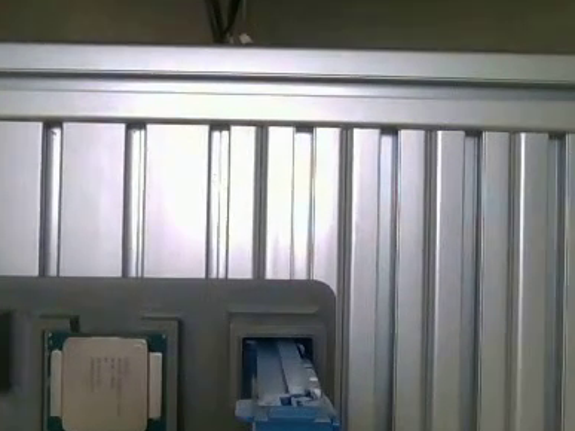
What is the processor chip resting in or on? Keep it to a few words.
A grey holder
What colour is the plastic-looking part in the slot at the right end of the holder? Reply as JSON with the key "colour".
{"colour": "blue"}
At what distance from the camera does the small square processor chip near (106,385) appear, in centimeters?
About 24.4 cm
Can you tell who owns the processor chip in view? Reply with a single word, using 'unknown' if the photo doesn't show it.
Unknown
